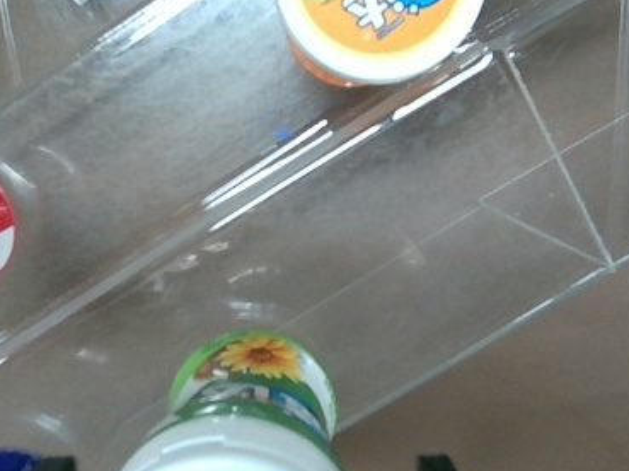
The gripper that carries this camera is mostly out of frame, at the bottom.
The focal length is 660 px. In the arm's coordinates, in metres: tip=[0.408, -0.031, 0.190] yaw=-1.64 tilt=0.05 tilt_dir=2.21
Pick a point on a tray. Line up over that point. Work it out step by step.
Tray: pixel (416, 229)
Going straight down, the gripper lands at: (252, 469)
Offset right in the image: about 0.046 m
Offset up in the image: about 0.049 m
Image right, in the arm's axes = (cos(yaw), sin(yaw)) = (cos(-1.64), sin(-1.64)) = (-0.069, -0.998)
Image up, in the arm's axes = (-sin(yaw), cos(yaw)) = (0.998, -0.069)
Move = offset right * image right + offset up * image up = 0.046 * (-0.069, -0.998) + 0.049 * (0.998, -0.069) = (0.046, -0.049) m
Target = tip + move = (0.408, -0.031) + (0.046, -0.049) = (0.454, -0.080) m
Distance to move = sqrt(0.046^2 + (-0.049)^2) = 0.067 m
Lined up already (within 0.02 m)? 0.067 >= 0.02, so no
